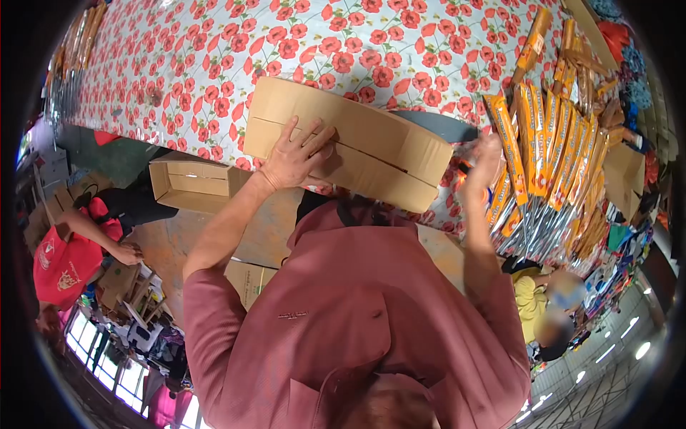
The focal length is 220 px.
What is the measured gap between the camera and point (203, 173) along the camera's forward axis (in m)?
0.762

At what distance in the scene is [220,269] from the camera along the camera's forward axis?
11.67 inches

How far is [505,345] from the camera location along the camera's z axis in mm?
170

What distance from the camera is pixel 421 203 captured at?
469 millimetres

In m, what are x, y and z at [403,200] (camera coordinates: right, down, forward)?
(0.113, -0.021, 0.467)

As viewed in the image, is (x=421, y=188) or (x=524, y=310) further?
(x=524, y=310)

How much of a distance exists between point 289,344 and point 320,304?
0.063m

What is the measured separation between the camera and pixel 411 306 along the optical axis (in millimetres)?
233

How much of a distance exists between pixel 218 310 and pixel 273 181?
0.861 feet

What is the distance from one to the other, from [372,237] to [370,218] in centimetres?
15.9

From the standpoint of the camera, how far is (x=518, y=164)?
0.462 metres

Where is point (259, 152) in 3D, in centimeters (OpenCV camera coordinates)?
(-18.1, -11.5, 40.1)

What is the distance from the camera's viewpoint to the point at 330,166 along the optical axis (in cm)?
42.8

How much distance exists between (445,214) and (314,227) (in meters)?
0.398

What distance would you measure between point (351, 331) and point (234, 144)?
0.516 m

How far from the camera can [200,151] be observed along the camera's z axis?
494 mm

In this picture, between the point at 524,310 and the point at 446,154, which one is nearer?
the point at 446,154

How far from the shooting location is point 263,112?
1.175 feet

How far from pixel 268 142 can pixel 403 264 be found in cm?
32.5

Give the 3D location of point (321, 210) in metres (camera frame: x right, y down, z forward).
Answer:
(-0.071, 0.000, 0.533)
